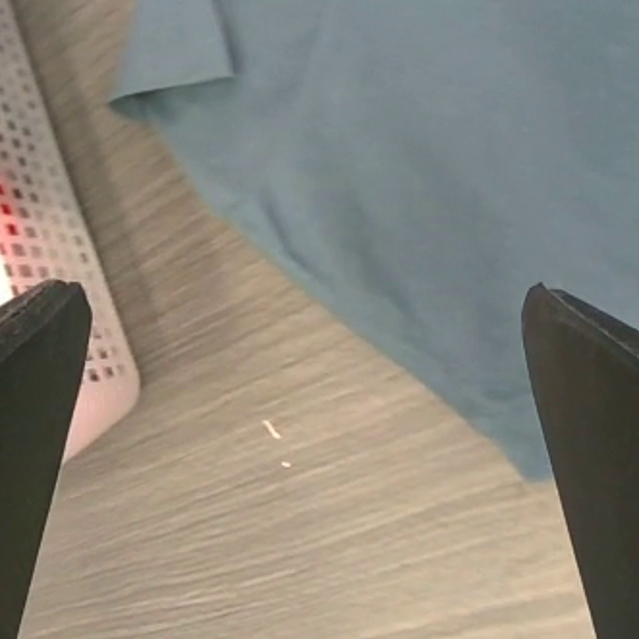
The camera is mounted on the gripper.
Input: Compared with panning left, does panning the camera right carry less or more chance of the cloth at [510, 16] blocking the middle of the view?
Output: More.
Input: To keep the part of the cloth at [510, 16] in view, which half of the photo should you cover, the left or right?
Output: Left.
